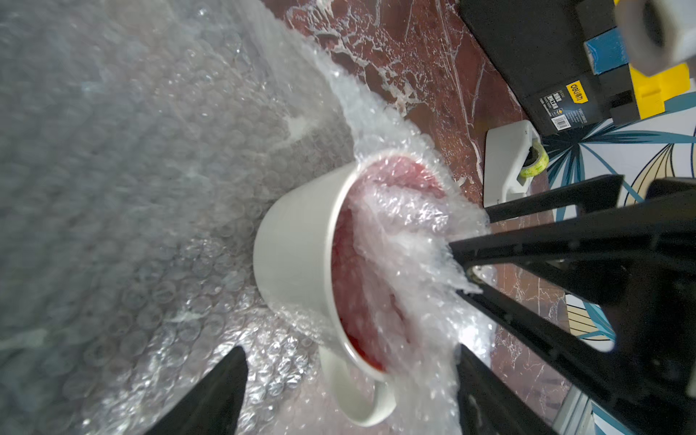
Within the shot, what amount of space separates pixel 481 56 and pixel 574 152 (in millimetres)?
334

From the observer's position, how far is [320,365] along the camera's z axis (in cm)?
15.9

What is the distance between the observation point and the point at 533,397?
0.352m

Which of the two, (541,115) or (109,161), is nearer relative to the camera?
(109,161)

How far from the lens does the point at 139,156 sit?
115 mm

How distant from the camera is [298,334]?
0.497ft

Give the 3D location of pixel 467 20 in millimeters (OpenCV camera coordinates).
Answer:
(168, -253, 335)

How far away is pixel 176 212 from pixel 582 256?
6.57 inches

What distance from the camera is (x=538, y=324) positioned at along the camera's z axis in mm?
89

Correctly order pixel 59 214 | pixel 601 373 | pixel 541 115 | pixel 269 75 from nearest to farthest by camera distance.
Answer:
pixel 601 373 < pixel 59 214 < pixel 269 75 < pixel 541 115

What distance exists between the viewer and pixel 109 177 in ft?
0.354

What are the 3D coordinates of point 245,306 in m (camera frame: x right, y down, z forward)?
(-0.057, 0.047, 0.136)

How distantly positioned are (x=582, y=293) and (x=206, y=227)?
213 millimetres

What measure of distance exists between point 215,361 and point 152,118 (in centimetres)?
11.9

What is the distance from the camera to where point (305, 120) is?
17.2 centimetres

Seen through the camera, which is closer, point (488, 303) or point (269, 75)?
point (488, 303)

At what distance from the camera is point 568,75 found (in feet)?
1.209

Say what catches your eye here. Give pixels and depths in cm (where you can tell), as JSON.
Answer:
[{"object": "toolbox", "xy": [546, 56], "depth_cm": 35.3}, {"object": "tape dispenser", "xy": [506, 161], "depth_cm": 31.0}, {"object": "white mug", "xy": [297, 241]}]
